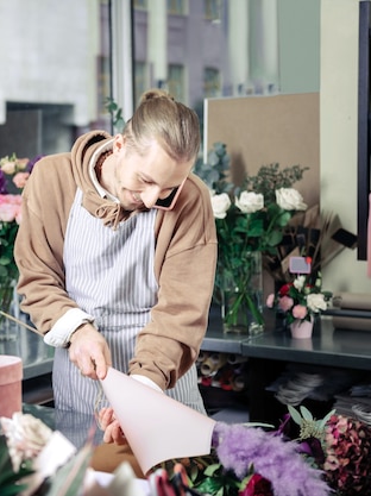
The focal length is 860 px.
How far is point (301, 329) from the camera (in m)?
2.895
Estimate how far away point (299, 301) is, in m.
2.902
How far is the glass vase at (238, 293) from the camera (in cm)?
305.7
